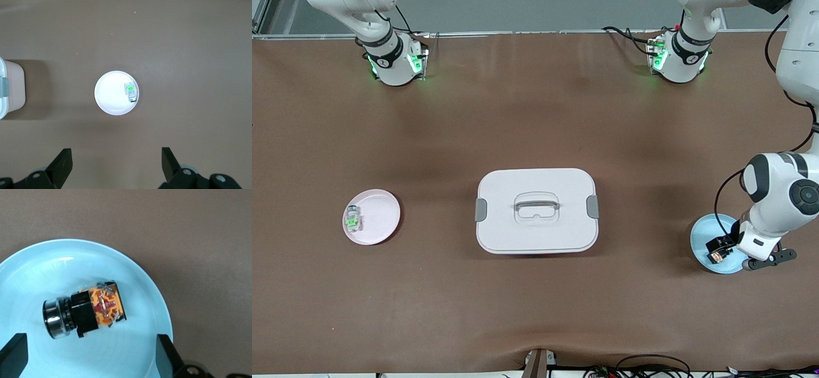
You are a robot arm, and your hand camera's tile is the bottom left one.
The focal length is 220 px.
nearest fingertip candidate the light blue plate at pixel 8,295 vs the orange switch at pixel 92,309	the orange switch
